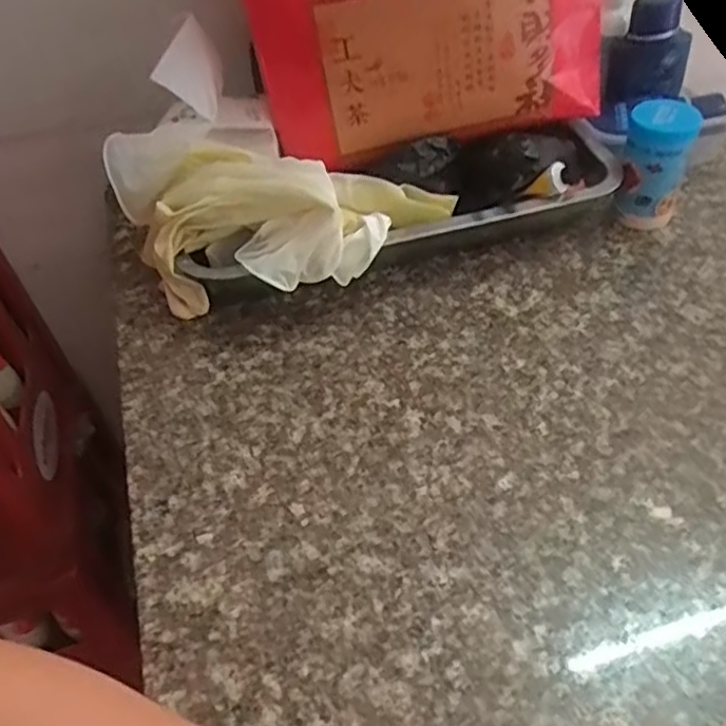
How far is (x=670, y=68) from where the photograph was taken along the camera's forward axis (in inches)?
23.62

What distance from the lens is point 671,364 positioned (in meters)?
0.45

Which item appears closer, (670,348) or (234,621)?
(234,621)

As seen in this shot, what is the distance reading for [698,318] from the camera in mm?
478

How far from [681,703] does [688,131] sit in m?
0.39

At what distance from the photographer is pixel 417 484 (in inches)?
15.87

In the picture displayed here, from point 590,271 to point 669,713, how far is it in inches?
12.38

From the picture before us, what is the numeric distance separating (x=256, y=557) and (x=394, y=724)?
11.4 cm

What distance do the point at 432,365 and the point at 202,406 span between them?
0.16 meters

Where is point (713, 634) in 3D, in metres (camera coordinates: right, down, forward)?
(0.174, 0.134, 0.333)

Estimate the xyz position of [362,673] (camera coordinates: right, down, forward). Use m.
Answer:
(0.000, 0.154, 0.333)

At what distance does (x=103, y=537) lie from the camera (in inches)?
27.69

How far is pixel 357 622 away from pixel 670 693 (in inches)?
6.02

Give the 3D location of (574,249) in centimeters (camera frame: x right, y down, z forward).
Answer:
(16.9, -9.1, 53.8)

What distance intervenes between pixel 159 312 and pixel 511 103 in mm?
314

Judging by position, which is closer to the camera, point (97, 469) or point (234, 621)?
point (234, 621)

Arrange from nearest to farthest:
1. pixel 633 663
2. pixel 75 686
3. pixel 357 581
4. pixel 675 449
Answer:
pixel 75 686, pixel 633 663, pixel 357 581, pixel 675 449

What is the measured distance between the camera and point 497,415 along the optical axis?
1.421ft

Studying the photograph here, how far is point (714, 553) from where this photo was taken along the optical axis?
14.23 inches

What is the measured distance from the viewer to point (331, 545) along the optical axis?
38.0 centimetres

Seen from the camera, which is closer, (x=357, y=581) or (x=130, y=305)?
(x=357, y=581)

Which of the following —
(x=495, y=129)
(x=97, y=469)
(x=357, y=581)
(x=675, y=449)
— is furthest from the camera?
(x=97, y=469)

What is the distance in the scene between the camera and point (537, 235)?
0.55 metres
